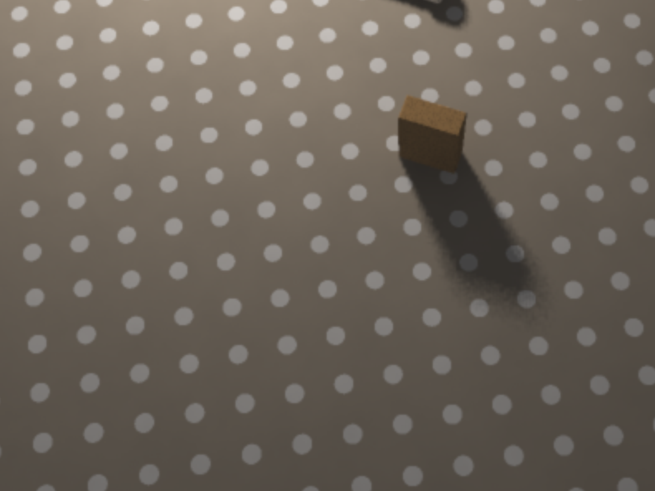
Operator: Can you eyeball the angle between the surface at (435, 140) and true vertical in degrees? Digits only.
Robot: 0
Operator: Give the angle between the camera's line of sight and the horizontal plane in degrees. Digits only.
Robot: 70
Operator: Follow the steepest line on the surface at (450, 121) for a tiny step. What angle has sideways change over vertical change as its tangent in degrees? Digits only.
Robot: 90
